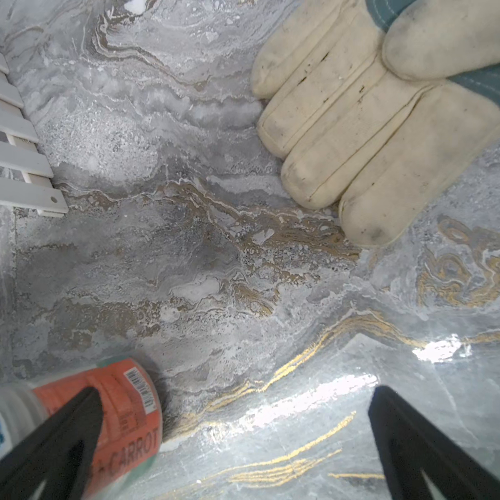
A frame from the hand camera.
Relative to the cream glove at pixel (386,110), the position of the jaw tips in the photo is lower.
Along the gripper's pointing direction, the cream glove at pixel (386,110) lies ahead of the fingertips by 11.8 cm.
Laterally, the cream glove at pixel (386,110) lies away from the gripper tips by 8.5 cm to the right.
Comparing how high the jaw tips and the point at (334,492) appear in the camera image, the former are higher.
